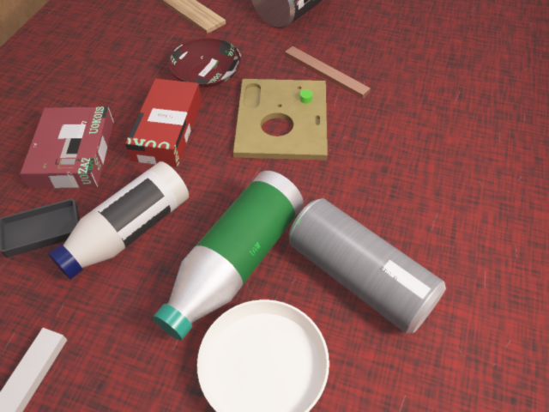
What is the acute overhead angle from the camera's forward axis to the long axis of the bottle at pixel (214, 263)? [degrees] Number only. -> 34
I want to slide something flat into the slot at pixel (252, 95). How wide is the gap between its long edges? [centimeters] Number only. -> 1.9
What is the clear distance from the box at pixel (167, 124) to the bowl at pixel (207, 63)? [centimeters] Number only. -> 0.6
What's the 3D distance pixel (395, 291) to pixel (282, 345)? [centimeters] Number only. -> 10.4
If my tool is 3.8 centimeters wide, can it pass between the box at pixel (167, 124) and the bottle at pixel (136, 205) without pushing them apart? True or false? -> false
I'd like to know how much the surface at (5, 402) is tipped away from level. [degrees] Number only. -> 0
